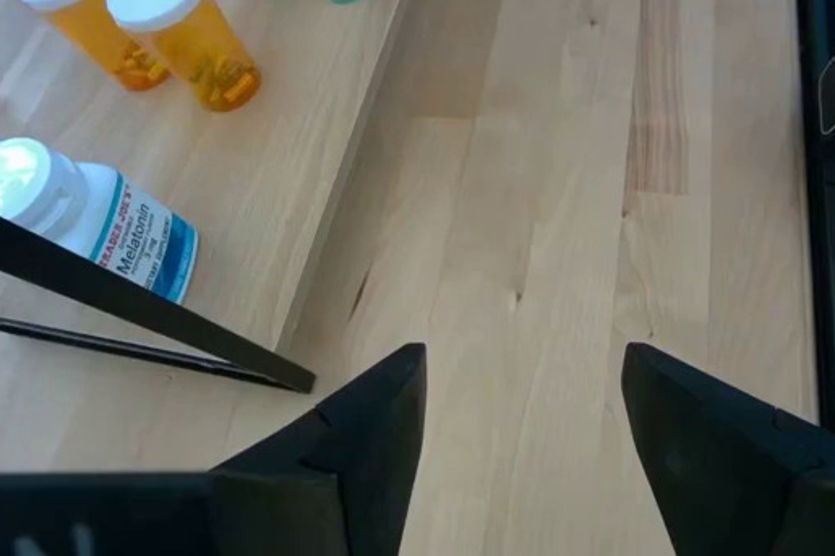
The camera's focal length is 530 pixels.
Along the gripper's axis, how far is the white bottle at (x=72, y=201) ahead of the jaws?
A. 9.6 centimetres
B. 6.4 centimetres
A

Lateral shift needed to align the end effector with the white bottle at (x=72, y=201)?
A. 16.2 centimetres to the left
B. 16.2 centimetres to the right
A

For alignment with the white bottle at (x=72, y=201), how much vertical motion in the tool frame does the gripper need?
1.7 centimetres up

